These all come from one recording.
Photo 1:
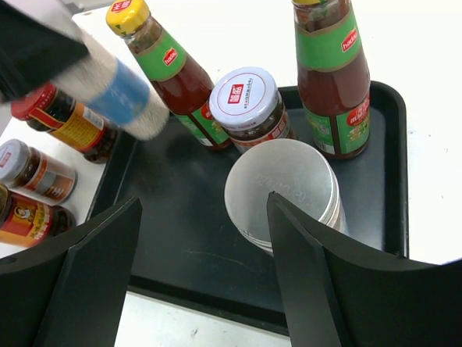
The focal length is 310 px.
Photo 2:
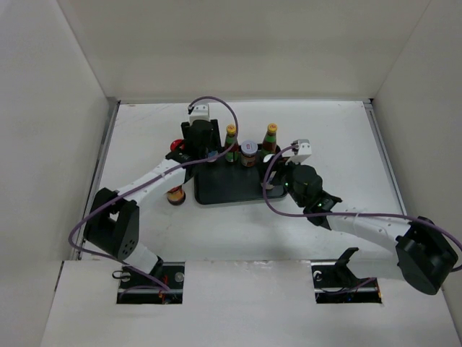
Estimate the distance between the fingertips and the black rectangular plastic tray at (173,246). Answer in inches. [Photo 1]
8.1 inches
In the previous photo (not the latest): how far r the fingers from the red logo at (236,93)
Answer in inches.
5.6 inches
